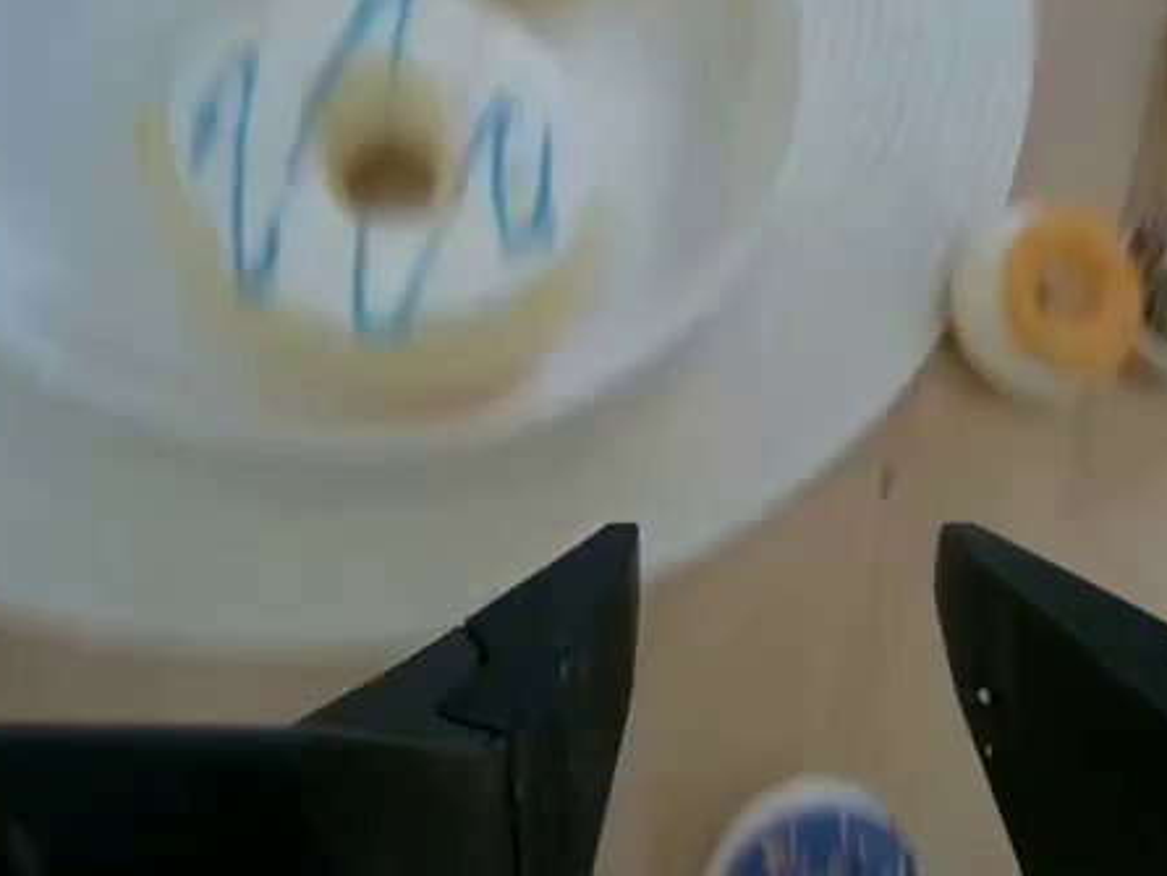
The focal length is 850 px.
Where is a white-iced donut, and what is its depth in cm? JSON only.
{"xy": [383, 160], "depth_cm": 16.0}
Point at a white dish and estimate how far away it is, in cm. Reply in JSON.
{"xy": [58, 524], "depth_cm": 15.5}
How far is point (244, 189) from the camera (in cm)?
14.7
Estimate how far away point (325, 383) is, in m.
0.155
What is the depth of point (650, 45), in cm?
20.3
